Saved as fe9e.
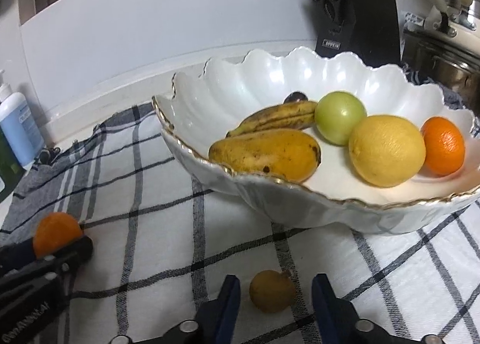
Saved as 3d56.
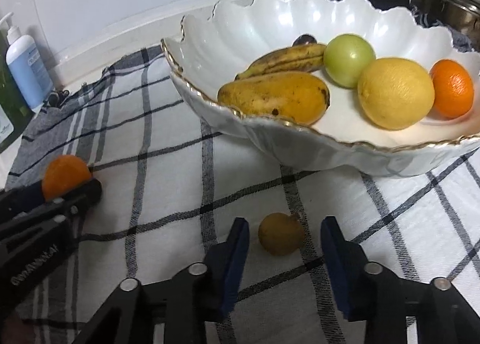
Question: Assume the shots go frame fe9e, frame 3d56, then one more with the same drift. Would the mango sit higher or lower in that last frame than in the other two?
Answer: Higher.

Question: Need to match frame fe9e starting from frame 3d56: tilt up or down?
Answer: Up.

